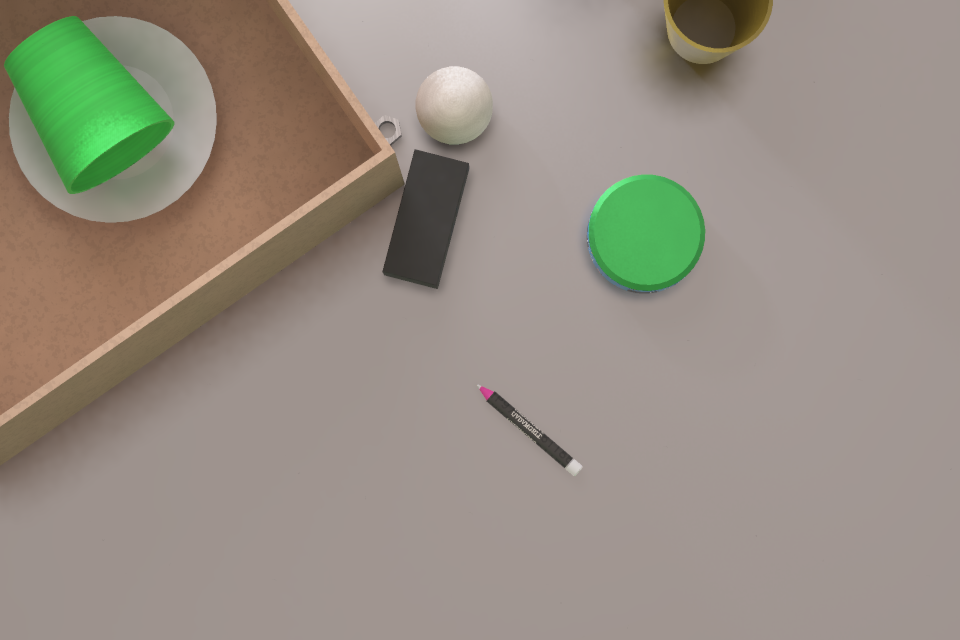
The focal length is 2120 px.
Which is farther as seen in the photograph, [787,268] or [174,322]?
[787,268]

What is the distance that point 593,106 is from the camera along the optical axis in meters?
1.579

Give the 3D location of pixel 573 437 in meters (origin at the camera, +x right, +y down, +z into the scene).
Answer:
(0.069, 0.087, 1.564)

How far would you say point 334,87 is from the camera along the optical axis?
146.3 cm

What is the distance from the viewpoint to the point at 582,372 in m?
1.567

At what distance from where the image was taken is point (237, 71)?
5.178 ft

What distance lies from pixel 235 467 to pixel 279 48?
1.025 ft

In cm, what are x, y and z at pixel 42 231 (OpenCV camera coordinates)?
(-32.4, -6.5, 157.1)

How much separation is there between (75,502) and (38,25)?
1.166 feet

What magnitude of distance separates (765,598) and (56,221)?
59.2cm

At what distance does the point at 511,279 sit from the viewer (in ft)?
5.155

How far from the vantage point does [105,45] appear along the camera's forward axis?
156.9 centimetres

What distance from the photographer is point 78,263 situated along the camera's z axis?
1.570 metres

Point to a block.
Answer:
[426, 219]

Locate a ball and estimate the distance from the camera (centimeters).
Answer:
(454, 105), 152.2 centimeters

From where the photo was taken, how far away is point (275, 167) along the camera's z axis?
61.96 inches

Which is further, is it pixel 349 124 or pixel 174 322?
pixel 349 124

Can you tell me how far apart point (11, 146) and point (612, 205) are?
1.468 feet
